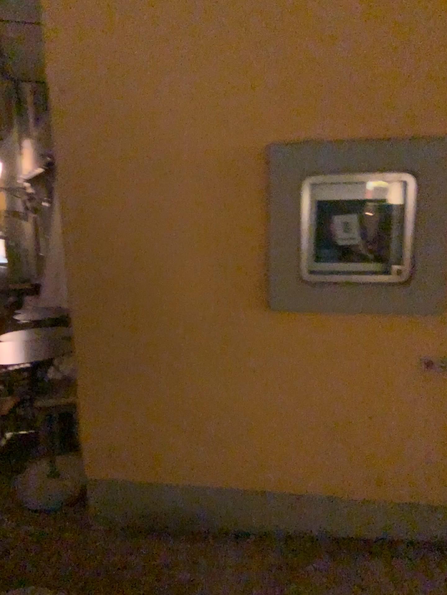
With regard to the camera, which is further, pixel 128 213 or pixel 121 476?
pixel 121 476

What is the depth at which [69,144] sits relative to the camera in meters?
2.19

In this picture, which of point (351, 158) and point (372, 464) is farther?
point (372, 464)

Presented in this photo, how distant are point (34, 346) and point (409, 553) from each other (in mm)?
3024

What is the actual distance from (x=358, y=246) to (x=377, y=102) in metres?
0.59

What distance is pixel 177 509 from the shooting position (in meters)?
2.46

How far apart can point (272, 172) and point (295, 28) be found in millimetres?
571

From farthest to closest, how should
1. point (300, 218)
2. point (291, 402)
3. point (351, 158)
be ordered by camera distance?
point (291, 402)
point (300, 218)
point (351, 158)

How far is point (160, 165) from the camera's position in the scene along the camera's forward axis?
2.14 meters

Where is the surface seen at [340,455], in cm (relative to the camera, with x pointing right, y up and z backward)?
(55, -77, -229)

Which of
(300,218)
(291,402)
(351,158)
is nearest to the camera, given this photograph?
(351,158)

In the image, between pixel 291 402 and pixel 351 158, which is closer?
pixel 351 158

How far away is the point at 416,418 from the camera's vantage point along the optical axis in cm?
220

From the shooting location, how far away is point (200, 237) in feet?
7.15

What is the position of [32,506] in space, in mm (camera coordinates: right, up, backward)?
(-1078, -1227, -2797)

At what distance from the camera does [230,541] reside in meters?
2.32

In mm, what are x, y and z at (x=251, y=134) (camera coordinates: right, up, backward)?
(121, 656, -2066)

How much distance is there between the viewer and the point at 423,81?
1.93 meters

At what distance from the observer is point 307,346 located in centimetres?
221

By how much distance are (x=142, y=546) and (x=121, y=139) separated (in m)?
1.88

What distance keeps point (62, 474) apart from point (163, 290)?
1.51 meters

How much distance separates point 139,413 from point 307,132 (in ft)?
4.94

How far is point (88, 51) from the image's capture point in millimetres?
2090
